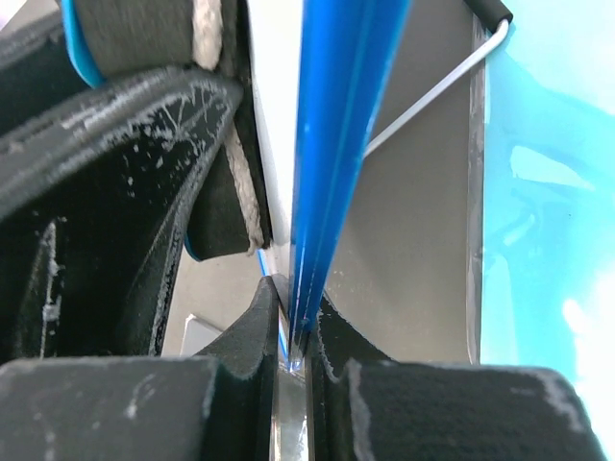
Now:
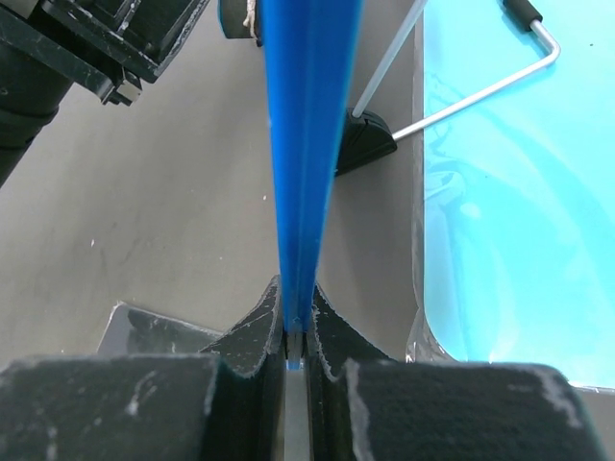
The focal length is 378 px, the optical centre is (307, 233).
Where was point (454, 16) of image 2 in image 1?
out of view
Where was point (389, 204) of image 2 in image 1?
[439, 237]
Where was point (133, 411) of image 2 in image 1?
on the gripper
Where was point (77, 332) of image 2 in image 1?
[164, 335]
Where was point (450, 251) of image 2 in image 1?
[513, 306]
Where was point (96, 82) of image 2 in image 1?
moved
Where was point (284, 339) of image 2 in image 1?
on the gripper
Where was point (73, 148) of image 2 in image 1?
hidden
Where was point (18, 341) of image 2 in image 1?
hidden
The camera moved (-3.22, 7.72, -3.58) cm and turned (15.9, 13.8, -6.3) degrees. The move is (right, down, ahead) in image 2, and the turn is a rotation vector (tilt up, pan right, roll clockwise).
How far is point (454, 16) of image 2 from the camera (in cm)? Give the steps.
Same point in image 1: out of view, so can't triangulate
Depth by eye ~ 24.6 cm
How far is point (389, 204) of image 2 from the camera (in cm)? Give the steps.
Same point in image 1: (439, 237)
Lens distortion: small
Without the rotation = (439, 237) rotated by (-15.9, -13.8, 6.3) degrees = (339, 352)
Disparity in y = 352 - 204 = 148 px
Pixels from centre = 352 - 233 = 119 px
Depth = (focal length * move down - pixels from centre * move ahead) / disparity = (378 * 7.72 - 119 * (-3.58)) / 148 = (2918.16 - (-426.02)) / 148 = 3344.18 / 148 = 22.6 cm
